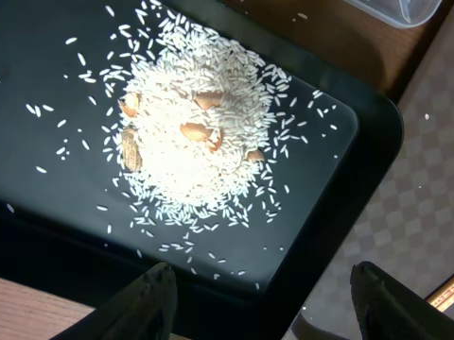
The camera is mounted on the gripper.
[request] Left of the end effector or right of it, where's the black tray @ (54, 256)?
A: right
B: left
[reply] B: left
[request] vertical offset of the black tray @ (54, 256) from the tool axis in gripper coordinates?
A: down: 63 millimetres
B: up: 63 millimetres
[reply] A: down: 63 millimetres
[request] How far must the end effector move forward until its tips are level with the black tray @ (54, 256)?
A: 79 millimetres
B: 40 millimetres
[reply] A: 79 millimetres
